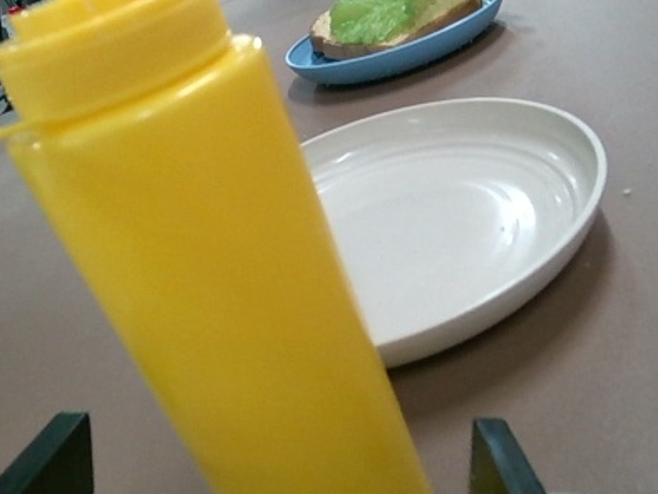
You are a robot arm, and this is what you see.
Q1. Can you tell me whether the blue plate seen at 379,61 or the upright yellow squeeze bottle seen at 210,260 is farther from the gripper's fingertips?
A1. blue plate

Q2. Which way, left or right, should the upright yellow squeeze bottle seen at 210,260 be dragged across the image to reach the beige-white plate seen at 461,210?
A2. right

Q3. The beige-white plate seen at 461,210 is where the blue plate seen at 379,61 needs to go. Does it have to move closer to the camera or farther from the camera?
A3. closer

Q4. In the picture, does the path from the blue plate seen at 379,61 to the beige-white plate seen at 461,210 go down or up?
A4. down

